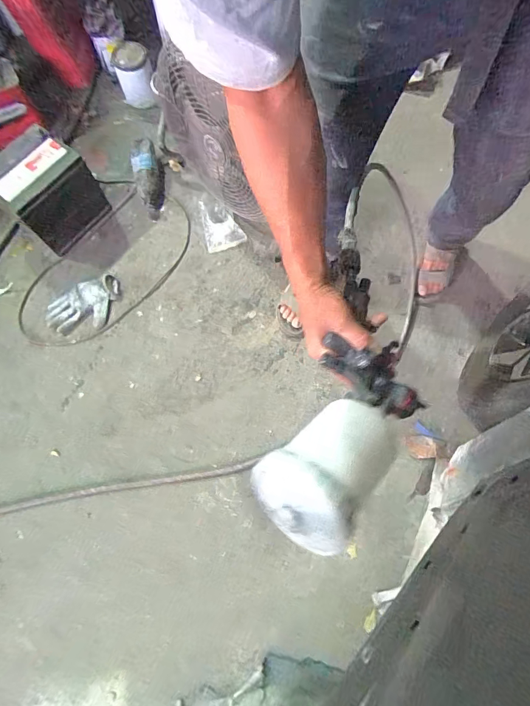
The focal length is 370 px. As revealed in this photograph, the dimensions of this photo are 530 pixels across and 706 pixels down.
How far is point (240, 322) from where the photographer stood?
101.4 centimetres

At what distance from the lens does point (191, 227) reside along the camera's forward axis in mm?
1085

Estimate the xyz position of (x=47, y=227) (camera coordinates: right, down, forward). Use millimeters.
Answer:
(-549, -317, 942)

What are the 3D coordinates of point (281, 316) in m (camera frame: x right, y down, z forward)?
(0.044, -0.099, 1.006)

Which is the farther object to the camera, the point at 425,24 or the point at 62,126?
the point at 62,126

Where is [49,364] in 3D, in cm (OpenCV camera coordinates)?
(-54.6, 3.0, 94.3)

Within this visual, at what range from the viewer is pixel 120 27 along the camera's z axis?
1.129m

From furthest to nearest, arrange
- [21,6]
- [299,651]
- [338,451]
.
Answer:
1. [21,6]
2. [299,651]
3. [338,451]

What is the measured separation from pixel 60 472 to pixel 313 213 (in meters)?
0.824

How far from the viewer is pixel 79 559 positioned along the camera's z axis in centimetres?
81.9

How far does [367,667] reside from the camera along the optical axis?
1.655 ft

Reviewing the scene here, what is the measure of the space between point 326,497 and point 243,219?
0.926 meters

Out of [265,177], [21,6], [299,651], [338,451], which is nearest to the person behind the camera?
[338,451]

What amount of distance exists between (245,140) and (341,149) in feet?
0.773

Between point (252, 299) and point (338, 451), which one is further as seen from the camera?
point (252, 299)

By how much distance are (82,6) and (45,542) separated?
1452 millimetres

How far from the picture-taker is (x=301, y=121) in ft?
1.270

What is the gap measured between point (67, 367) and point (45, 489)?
0.952ft

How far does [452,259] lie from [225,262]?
0.615m

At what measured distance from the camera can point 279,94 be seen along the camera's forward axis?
36.9 cm

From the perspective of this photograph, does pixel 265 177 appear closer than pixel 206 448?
Yes

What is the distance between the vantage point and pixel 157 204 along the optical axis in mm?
1059

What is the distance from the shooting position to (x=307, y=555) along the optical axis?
2.828 feet
